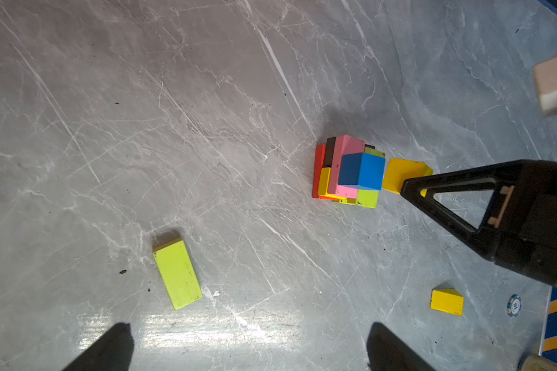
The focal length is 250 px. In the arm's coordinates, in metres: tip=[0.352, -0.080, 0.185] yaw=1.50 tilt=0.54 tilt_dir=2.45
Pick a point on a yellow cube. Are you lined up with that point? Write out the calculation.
Yellow cube: pixel (401, 174)
Where the gripper would land: (192, 243)
Error right in the image ≈ 0.184 m
Error up in the image ≈ 0.065 m
Image right, in the arm's axes = (cos(yaw), sin(yaw)) = (cos(1.50), sin(1.50)) = (0.071, 0.997)
Image up, in the arm's axes = (-sin(yaw), cos(yaw)) = (-0.997, 0.071)
Move = error right × image right + error up × image up = 0.184 × (0.071, 0.997) + 0.065 × (-0.997, 0.071) = (-0.052, 0.188) m
Target = tip + move = (0.352, -0.080) + (-0.052, 0.188) = (0.300, 0.108) m
Distance to move = √((-0.052)² + 0.188²) = 0.195 m
Lined up (within 0.02 m)? 0.195 ≥ 0.02, so no
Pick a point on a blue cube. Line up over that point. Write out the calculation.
Blue cube: pixel (361, 170)
Where the gripper would land: (192, 243)
Error right in the image ≈ 0.148 m
Error up in the image ≈ 0.070 m
Image right, in the arm's axes = (cos(yaw), sin(yaw)) = (cos(1.50), sin(1.50)) = (0.071, 0.997)
Image up, in the arm's axes = (-sin(yaw), cos(yaw)) = (-0.997, 0.071)
Move = error right × image right + error up × image up = 0.148 × (0.071, 0.997) + 0.070 × (-0.997, 0.071) = (-0.059, 0.153) m
Target = tip + move = (0.352, -0.080) + (-0.059, 0.153) = (0.293, 0.073) m
Distance to move = √((-0.059)² + 0.153²) = 0.164 m
Lined up to begin with (within 0.02 m)? 0.164 ≥ 0.02, so no
